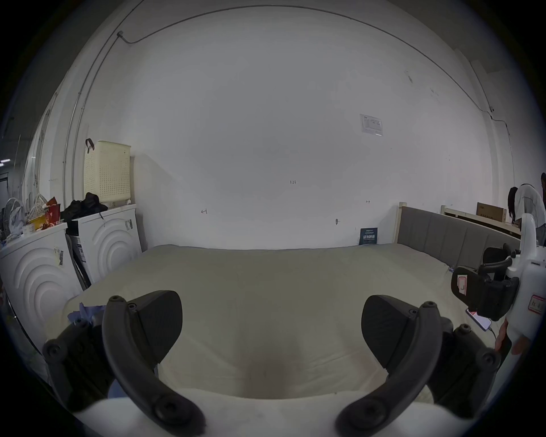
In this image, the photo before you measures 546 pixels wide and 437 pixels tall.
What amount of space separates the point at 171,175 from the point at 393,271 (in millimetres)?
1595

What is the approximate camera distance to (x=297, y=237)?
3.836 ft

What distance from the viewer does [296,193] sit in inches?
43.62

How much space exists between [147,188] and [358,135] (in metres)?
1.753

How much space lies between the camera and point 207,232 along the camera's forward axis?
1.144 metres

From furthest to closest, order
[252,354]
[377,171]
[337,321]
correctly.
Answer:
1. [377,171]
2. [337,321]
3. [252,354]

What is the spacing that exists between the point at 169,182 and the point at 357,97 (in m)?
1.664

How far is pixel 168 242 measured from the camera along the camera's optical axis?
115.2cm

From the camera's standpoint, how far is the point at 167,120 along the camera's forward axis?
0.952m

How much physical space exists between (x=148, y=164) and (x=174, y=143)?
0.301m

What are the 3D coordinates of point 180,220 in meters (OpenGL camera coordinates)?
(-0.721, -0.012, -1.121)

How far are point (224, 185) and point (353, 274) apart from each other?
977 mm

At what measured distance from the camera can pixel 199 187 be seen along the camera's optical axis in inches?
42.47

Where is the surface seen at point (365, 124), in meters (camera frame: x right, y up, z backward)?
(0.739, 0.763, -1.008)

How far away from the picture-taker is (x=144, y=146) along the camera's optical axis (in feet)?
3.226

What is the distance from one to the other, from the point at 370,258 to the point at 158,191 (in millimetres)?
1611

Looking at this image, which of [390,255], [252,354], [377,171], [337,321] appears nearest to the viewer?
[252,354]

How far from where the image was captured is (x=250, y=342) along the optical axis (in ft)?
1.205

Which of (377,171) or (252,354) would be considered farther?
(377,171)

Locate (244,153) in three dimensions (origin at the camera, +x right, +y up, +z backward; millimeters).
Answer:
(-201, 456, -1041)

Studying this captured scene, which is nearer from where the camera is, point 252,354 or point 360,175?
point 252,354

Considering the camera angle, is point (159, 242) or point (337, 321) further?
point (159, 242)

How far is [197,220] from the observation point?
44.26 inches
